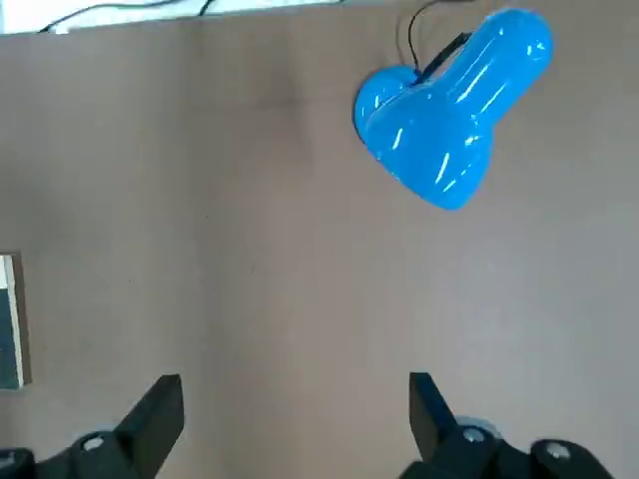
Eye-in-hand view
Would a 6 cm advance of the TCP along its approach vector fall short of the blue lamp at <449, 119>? yep
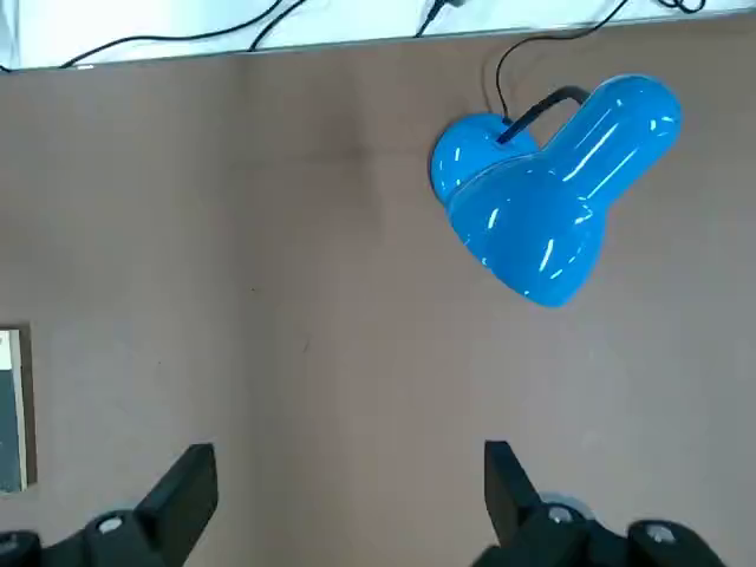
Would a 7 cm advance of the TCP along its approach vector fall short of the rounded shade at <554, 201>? yep
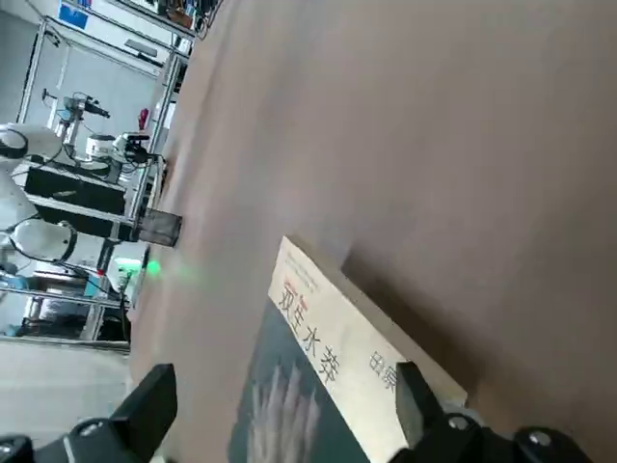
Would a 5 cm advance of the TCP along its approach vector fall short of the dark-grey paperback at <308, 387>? yep
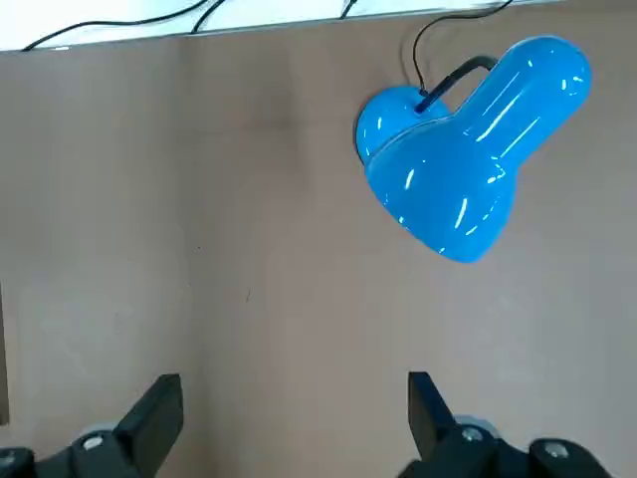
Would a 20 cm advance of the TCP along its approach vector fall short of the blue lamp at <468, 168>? nope
